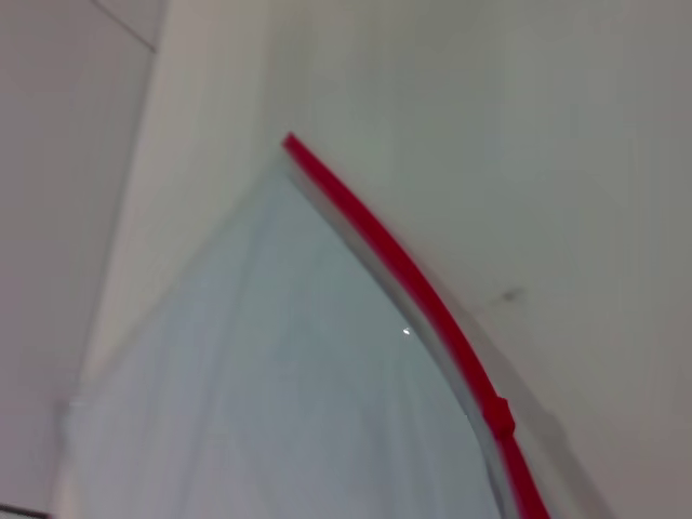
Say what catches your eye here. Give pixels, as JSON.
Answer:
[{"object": "zipper", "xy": [401, 265]}, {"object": "bag", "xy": [269, 400]}, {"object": "small red slider", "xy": [497, 414]}]

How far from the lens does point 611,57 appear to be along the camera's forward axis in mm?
224

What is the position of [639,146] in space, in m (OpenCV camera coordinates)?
(0.094, -0.036, 0.208)

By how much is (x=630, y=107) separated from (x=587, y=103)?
15mm

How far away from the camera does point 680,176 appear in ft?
0.646

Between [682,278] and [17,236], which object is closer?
[682,278]

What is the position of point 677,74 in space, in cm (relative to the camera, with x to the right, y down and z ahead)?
(10.6, -5.9, 20.8)

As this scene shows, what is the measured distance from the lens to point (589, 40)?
232mm

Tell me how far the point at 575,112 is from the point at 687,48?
0.123ft

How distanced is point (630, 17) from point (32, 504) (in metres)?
0.366

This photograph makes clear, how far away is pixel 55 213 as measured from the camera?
40.9 cm

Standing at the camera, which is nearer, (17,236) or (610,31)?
(610,31)

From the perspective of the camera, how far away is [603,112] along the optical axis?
8.65 inches

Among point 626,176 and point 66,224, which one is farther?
point 66,224

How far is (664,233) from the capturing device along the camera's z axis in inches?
7.62

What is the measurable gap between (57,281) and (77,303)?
1.8cm

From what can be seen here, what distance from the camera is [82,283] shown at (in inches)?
16.31

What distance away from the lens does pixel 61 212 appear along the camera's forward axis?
41.2cm
